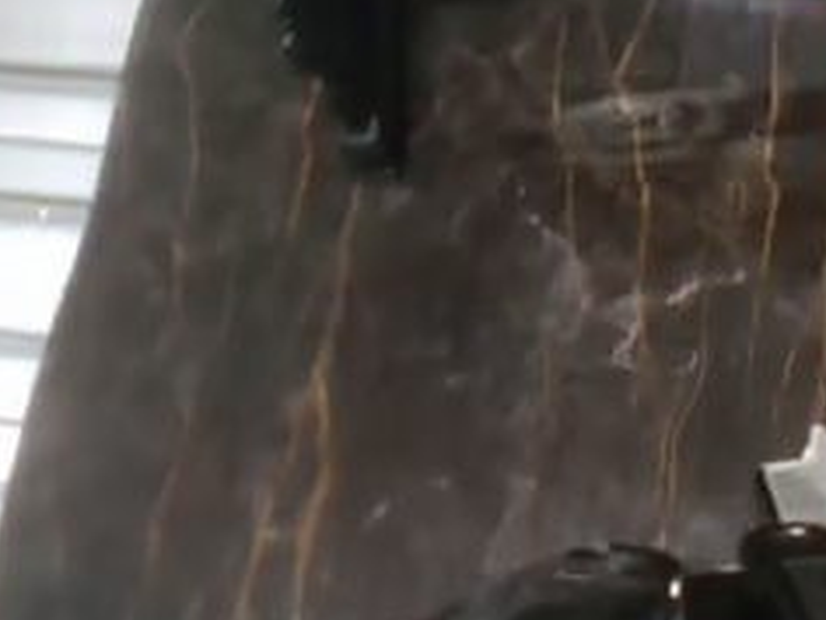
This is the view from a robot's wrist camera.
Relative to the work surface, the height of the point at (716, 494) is 0.0 centimeters.
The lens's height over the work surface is 43.5 centimeters.
